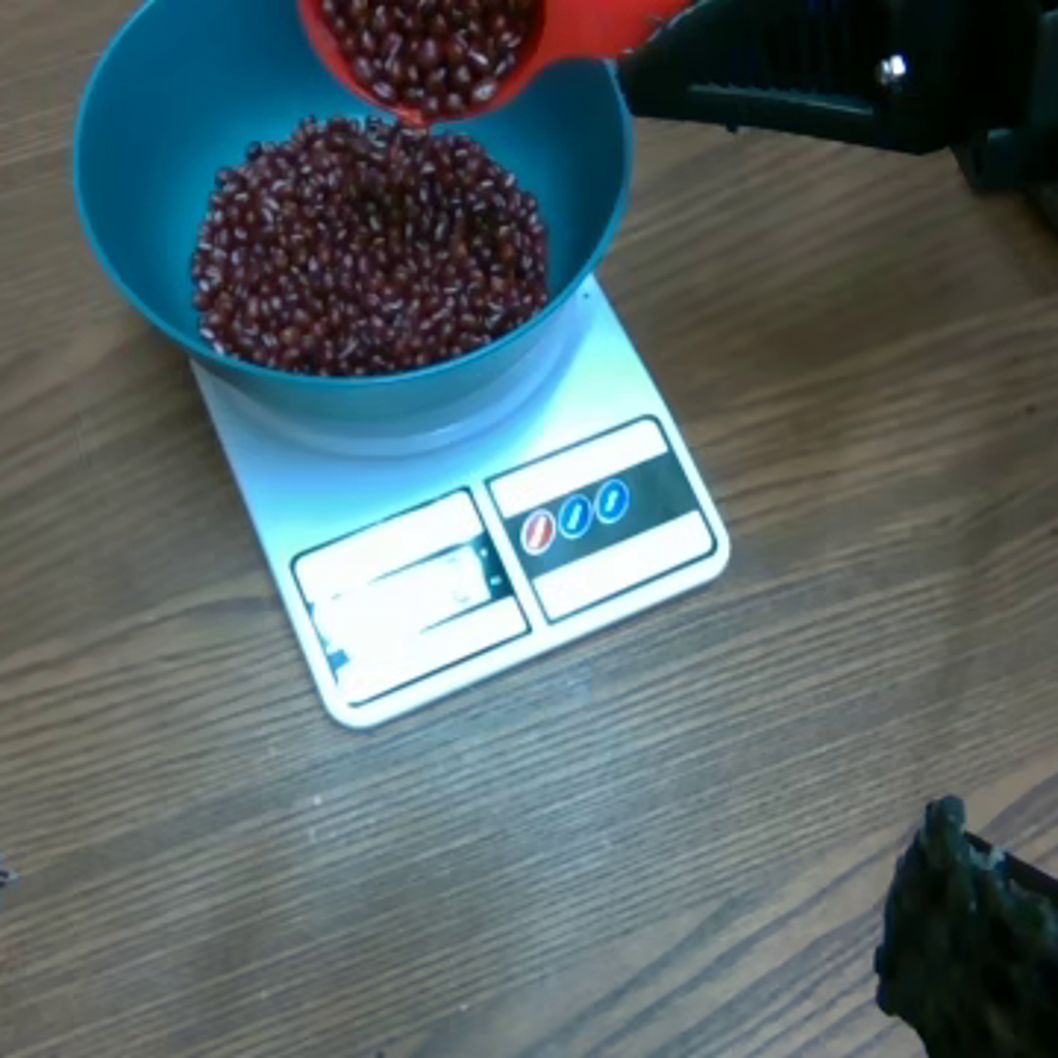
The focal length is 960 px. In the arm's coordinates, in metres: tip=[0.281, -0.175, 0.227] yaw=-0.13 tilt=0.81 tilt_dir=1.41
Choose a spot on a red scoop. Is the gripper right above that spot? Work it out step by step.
Red scoop: pixel (427, 45)
Spot straight below the gripper: (426, 881)
Gap right in the picture ≈ -0.004 m
Gap up in the picture ≈ 0.202 m
Picture right, in the arm's axes = (cos(yaw), sin(yaw)) = (cos(-0.13), sin(-0.13)) = (0.992, -0.130)
Picture up, in the arm's axes = (-sin(yaw), cos(yaw)) = (0.130, 0.992)
Move = gap right × picture right + gap up × picture up = -0.004 × (0.992, -0.130) + 0.202 × (0.130, 0.992) = (0.022, 0.201) m
Goal = tip + move = (0.281, -0.175) + (0.022, 0.201) = (0.303, 0.026) m
Length of the move = √(0.022² + 0.201²) = 0.202 m
Lined up (within 0.02 m)? 0.202 ≥ 0.02, so no
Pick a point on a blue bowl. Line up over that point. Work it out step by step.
Blue bowl: pixel (142, 148)
Spot straight below the gripper: (426, 881)
Gap right in the picture ≈ -0.095 m
Gap up in the picture ≈ 0.220 m
Picture right, in the arm's axes = (cos(yaw), sin(yaw)) = (cos(-0.13), sin(-0.13)) = (0.992, -0.130)
Picture up, in the arm's axes = (-sin(yaw), cos(yaw)) = (0.130, 0.992)
Move = gap right × picture right + gap up × picture up = -0.095 × (0.992, -0.130) + 0.220 × (0.130, 0.992) = (-0.066, 0.231) m
Goal = tip + move = (0.281, -0.175) + (-0.066, 0.231) = (0.215, 0.056) m
Length of the move = √((-0.066)² + 0.231²) = 0.240 m
Lined up before moving (within 0.02 m)? 0.240 ≥ 0.02, so no
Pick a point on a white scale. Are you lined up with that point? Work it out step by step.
White scale: pixel (612, 415)
Spot straight below the gripper: (426, 881)
Gap right in the picture ≈ 0.064 m
Gap up in the picture ≈ 0.158 m
Picture right, in the arm's axes = (cos(yaw), sin(yaw)) = (cos(-0.13), sin(-0.13)) = (0.992, -0.130)
Picture up, in the arm's axes = (-sin(yaw), cos(yaw)) = (0.130, 0.992)
Move = gap right × picture right + gap up × picture up = 0.064 × (0.992, -0.130) + 0.158 × (0.130, 0.992) = (0.084, 0.148) m
Goal = tip + move = (0.281, -0.175) + (0.084, 0.148) = (0.365, -0.027) m
Length of the move = √(0.084² + 0.148²) = 0.170 m
Lined up (within 0.02 m)? 0.170 ≥ 0.02, so no
